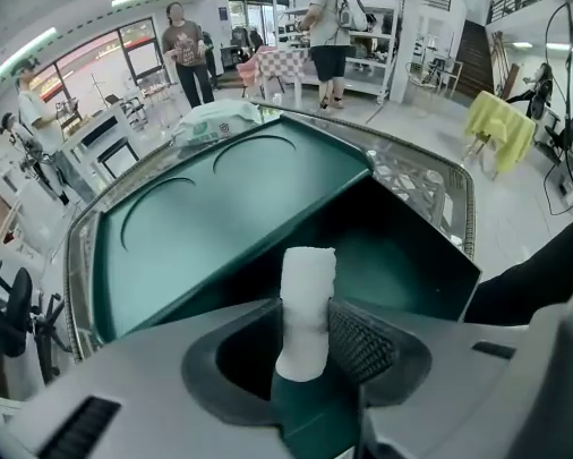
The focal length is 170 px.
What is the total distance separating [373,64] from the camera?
59.31 inches

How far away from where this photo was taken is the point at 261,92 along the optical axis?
252.3 cm

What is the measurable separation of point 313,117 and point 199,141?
26.7 centimetres

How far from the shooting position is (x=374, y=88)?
184.8cm

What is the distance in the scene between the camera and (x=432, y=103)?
192.9 cm

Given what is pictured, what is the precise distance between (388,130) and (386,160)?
1811mm

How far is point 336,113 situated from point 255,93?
179.5 centimetres

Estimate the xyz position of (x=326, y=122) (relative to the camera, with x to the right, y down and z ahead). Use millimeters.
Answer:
(87, -243, 336)

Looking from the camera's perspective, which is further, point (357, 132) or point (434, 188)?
point (357, 132)

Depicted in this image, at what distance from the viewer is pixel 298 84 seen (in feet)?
4.85

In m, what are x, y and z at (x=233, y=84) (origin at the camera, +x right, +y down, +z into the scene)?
(-1.328, -3.312, 3.125)

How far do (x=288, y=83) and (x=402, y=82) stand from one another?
7.053ft

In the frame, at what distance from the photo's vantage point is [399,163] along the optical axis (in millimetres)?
249

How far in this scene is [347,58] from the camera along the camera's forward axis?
166.0cm

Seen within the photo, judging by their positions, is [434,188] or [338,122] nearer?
[434,188]

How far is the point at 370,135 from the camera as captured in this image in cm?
29.3

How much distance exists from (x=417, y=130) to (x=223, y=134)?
7.326ft

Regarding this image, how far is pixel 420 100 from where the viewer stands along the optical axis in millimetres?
1997

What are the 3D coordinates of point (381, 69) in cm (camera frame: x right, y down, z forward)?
(176.6, -312.2, 217.8)

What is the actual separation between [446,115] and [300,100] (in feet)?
8.22
